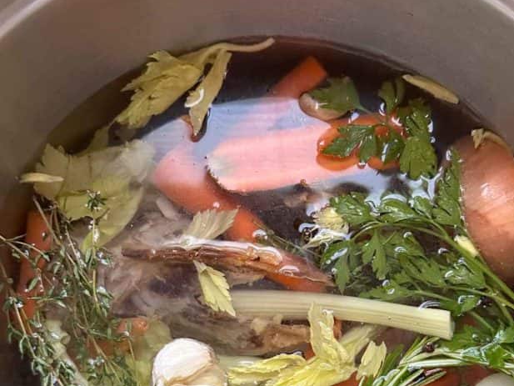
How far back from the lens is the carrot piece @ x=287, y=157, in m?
The carrot piece @ x=287, y=157 sits about 0.49 m away.
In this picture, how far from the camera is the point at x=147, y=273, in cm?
Estimated at 49 cm.
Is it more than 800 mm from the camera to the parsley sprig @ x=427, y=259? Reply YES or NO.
NO
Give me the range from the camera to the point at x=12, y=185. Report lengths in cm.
Close to 48 cm.
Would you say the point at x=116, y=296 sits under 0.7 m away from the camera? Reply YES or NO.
YES
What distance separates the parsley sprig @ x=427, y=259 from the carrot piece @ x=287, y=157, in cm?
Around 9 cm.
